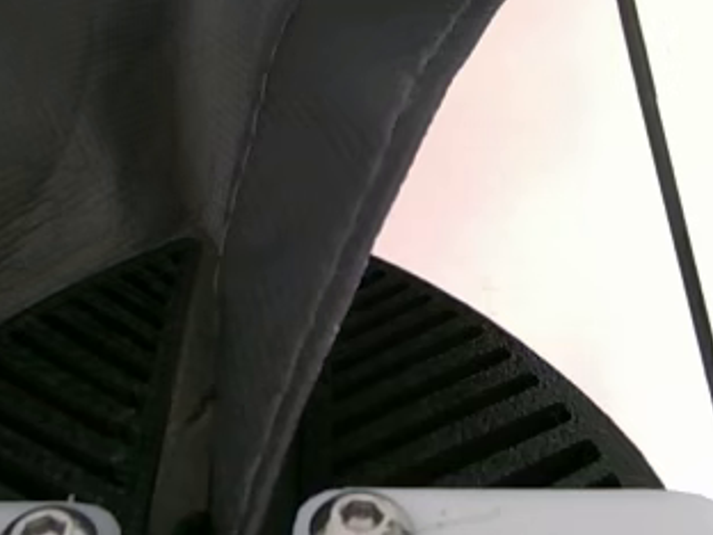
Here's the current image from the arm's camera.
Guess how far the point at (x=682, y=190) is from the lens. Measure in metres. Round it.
About 0.55 m from the camera.
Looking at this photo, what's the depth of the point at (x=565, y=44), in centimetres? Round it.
Approximately 49 cm.
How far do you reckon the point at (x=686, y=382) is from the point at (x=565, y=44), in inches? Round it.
roughly 8 in
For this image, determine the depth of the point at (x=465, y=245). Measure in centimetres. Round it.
43 cm.
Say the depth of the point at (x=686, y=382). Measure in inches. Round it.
21 in.
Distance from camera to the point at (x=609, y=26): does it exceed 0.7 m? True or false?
False
